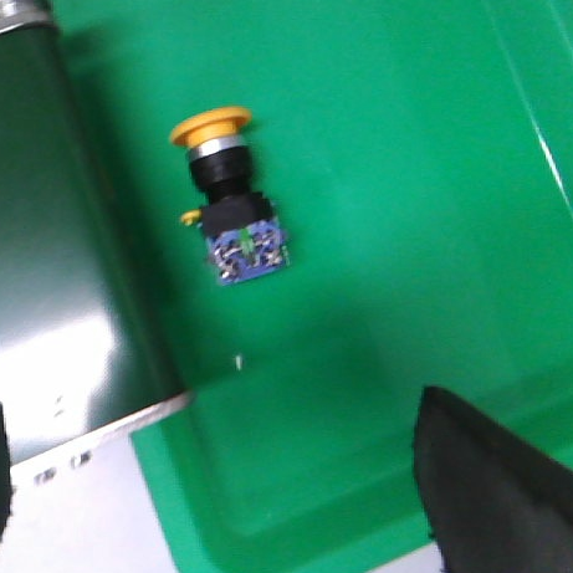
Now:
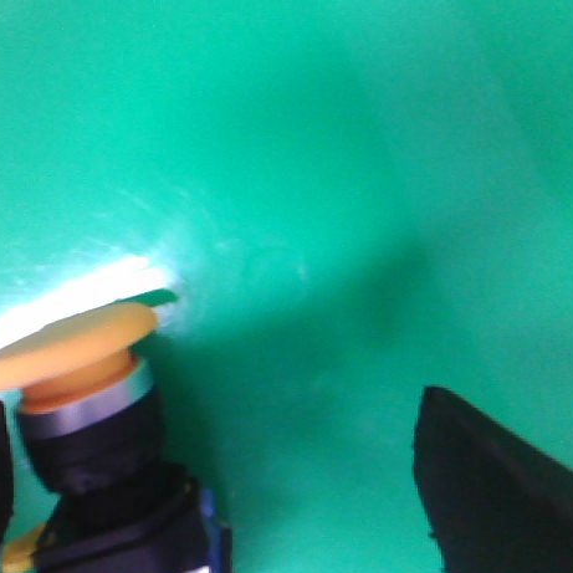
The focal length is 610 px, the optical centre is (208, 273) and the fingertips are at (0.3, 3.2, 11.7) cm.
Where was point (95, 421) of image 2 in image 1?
[220, 150]
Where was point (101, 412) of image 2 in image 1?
[222, 146]
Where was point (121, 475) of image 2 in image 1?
[233, 177]
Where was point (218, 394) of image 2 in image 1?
[276, 173]
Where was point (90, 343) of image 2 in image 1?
[218, 112]
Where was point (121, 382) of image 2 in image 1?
[231, 137]
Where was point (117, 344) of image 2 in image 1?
[230, 114]
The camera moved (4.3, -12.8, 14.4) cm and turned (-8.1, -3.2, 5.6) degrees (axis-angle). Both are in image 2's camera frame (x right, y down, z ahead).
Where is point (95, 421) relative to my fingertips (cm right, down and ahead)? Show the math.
In image 1: (220, 150)
Lens distortion: small
Corrected for the turn = (220, 150) rotated by (8.1, 3.2, -5.6) degrees = (238, 54)
Disparity in y = 54 - 421 = -367 px
Pixels from centre = 54 - 273 = -219 px
Depth = (focal length * move down - pixels from centre * move ahead) / disparity = (610 * (-12.8) - (-219) * 14.4) / (-367) = (-7808 - (-3153.6)) / (-367) = -4654.4 / (-367) = 12.7 cm
Right of the camera = (x - centre x) * depth / focal length = (95 - 208) * 12.7 / 610 = -2.4 cm
Down from the camera = (y - centre y) * depth / focal length = (421 - 273) * 12.7 / 610 = 3.1 cm
From the fingertips = (right, down, depth) - fingertips = (-2.4, 3.1, 12.7) - (0.3, 3.2, 11.7) = (-2.7, -0.1, 1.0) cm
Between the fingers? maybe
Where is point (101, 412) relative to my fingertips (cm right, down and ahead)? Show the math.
In image 1: (222, 146)
Lens distortion: small
Corrected for the turn = (222, 146) rotated by (8.1, 3.2, -5.6) degrees = (240, 50)
Disparity in y = 50 - 412 = -362 px
Pixels from centre = 50 - 273 = -223 px
Depth = (focal length * move down - pixels from centre * move ahead) / disparity = (610 * (-12.8) - (-223) * 14.4) / (-362) = (-7808 - (-3211.2)) / (-362) = -4596.8 / (-362) = 12.7 cm
Right of the camera = (x - centre x) * depth / focal length = (101 - 208) * 12.7 / 610 = -2.2 cm
Down from the camera = (y - centre y) * depth / focal length = (412 - 273) * 12.7 / 610 = 2.9 cm
From the fingertips = (right, down, depth) - fingertips = (-2.2, 2.9, 12.7) - (0.3, 3.2, 11.7) = (-2.5, -0.3, 1.0) cm
Between the fingers? maybe
